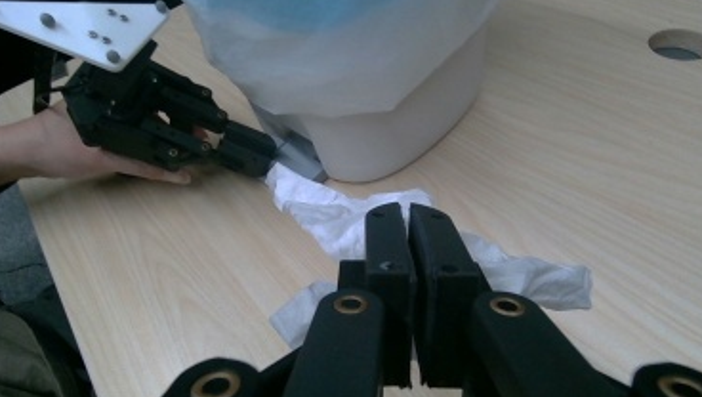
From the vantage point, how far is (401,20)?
0.207 meters

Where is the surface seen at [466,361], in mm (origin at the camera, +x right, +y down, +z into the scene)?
(21, 30, 75)

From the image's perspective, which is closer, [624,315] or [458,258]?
[458,258]

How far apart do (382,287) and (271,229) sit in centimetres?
24.3

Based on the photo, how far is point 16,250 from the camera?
4.302ft

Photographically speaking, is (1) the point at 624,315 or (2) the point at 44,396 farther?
(2) the point at 44,396

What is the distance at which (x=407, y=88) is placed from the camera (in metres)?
0.242

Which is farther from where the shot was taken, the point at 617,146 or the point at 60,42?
the point at 617,146

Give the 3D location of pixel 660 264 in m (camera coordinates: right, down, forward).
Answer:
(0.183, 0.039, 0.237)

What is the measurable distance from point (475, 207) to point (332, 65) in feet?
0.460

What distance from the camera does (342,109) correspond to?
0.245 metres

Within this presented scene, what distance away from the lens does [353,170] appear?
1.003 feet

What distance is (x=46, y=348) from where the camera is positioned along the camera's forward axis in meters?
0.370

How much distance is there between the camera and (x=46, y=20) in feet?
0.751

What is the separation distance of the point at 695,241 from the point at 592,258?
0.061 m

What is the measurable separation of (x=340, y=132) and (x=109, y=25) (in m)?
0.149

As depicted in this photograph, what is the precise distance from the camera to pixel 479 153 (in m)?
0.319
